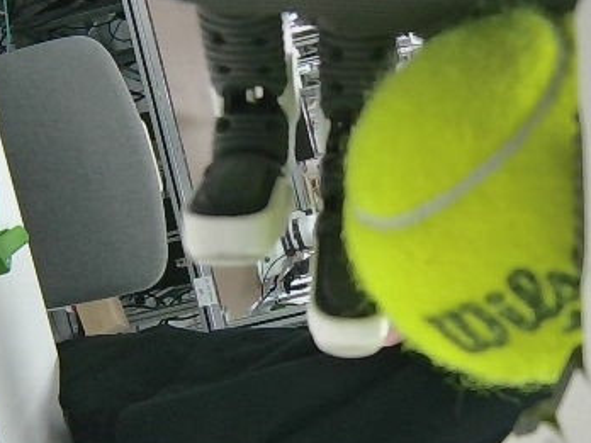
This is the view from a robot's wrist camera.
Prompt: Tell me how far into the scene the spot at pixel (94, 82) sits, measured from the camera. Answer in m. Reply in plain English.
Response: Measured from the camera, the spot at pixel (94, 82) is 1.37 metres away.

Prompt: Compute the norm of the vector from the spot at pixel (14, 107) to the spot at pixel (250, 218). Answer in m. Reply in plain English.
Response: The spot at pixel (250, 218) lies at a distance from the spot at pixel (14, 107) of about 1.26 metres.

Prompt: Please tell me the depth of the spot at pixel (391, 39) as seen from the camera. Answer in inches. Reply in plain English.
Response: The distance between the lens and the spot at pixel (391, 39) is 6 inches.

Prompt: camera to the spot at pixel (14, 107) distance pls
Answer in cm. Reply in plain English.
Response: Looking through the camera, the spot at pixel (14, 107) is about 135 centimetres away.

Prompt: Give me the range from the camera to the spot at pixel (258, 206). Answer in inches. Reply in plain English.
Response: In camera coordinates, the spot at pixel (258, 206) has a depth of 8 inches.

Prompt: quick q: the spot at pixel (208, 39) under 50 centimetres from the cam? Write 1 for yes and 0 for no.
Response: 1

